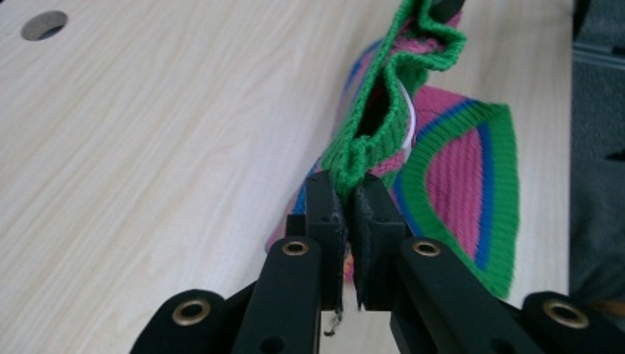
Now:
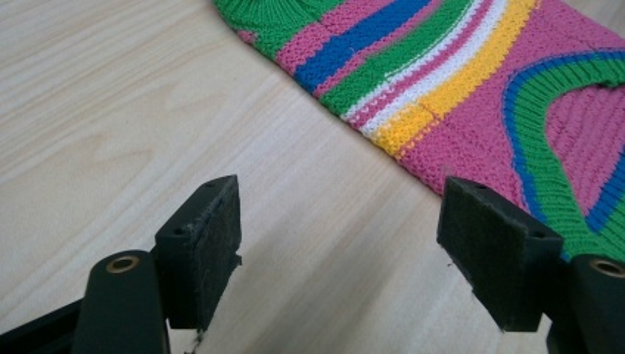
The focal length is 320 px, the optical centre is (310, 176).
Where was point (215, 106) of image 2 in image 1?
[181, 259]
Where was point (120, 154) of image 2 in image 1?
[131, 320]
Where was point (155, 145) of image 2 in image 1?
[151, 304]
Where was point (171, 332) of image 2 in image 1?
out of view
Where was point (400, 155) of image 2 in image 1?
hidden
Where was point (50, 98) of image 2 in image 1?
[73, 299]
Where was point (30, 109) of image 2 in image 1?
[63, 313]
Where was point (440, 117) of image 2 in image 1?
hidden
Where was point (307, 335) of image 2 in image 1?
out of view
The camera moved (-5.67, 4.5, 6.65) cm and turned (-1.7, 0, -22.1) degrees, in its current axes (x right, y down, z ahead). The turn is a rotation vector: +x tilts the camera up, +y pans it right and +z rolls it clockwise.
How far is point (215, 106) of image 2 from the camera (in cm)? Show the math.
Same point in image 1: (181, 259)
Lens distortion: small
Without the rotation = (181, 259) rotated by (1.7, 0, 22.1) degrees = (162, 195)
Parallax in y = 195 − 106 = 89 px
Pixels from centre = 195 − 176 = 19 px
Depth = (focal length × move down − pixels from centre × move ahead) / parallax = (320 × 4.5 − 19 × 6.65) / 89 = (1440 − 126.35) / 89 = 1313.65 / 89 = 14.8 cm
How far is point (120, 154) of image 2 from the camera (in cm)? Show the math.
Same point in image 1: (131, 320)
Lens distortion: small
Without the rotation = (131, 320) rotated by (1.7, 0, 22.1) degrees = (94, 232)
Parallax in y = 232 − 154 = 78 px
Pixels from centre = 232 − 176 = 56 px
Depth = (focal length × move down − pixels from centre × move ahead) / parallax = (320 × 4.5 − 56 × 6.65) / 78 = (1440 − 372.4) / 78 = 1067.6 / 78 = 13.7 cm
